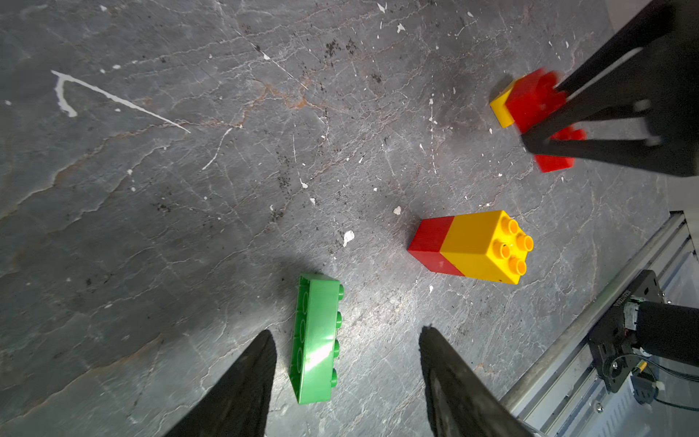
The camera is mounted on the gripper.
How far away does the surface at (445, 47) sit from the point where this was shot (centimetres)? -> 26 cm
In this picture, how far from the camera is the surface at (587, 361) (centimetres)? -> 29 cm
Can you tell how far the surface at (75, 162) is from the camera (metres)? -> 0.13 m
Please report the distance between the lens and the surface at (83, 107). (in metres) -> 0.14 m
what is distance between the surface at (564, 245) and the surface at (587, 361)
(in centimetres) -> 13 cm
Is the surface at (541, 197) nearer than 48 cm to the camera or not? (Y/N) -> Y
